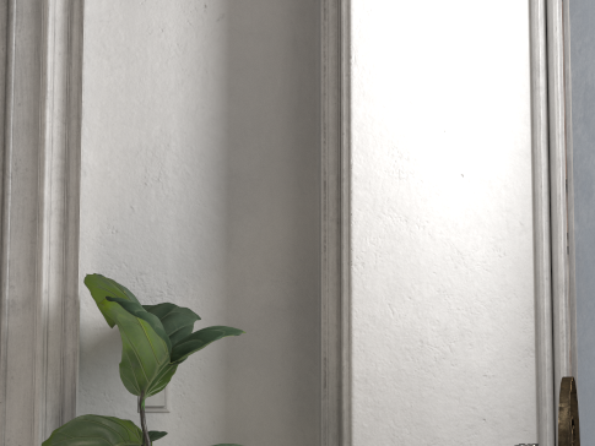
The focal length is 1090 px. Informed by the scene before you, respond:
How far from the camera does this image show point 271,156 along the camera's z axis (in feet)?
9.61

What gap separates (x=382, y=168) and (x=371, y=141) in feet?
0.23

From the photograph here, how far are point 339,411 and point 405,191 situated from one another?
54 cm

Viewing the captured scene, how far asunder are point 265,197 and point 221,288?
0.27m

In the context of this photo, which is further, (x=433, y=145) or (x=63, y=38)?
(x=63, y=38)

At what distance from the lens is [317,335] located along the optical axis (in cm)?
286

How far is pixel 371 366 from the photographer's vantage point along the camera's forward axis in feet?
8.21

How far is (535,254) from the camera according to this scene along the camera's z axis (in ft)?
8.61

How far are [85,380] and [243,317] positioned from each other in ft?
1.41

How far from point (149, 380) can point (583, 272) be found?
1009 millimetres

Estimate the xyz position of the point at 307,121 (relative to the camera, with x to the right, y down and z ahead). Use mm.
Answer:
(28, -270, 2965)

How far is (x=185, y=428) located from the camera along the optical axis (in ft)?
9.05

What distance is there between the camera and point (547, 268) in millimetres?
2587

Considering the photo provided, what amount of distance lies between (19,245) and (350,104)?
92 cm

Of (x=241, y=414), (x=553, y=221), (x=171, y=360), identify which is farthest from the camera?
(x=241, y=414)

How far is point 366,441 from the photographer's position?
2.47m

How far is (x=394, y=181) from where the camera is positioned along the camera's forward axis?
102 inches

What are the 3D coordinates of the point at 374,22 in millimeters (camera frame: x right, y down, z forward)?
(187, -479, 2654)

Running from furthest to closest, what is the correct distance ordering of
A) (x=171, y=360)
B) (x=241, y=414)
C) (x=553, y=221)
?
(x=241, y=414)
(x=553, y=221)
(x=171, y=360)

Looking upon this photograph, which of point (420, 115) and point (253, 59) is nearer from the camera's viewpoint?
point (420, 115)

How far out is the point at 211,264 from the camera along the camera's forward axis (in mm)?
2846

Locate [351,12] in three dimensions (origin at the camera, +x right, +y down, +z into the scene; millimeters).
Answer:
(130, -500, 2647)

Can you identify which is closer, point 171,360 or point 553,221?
point 171,360
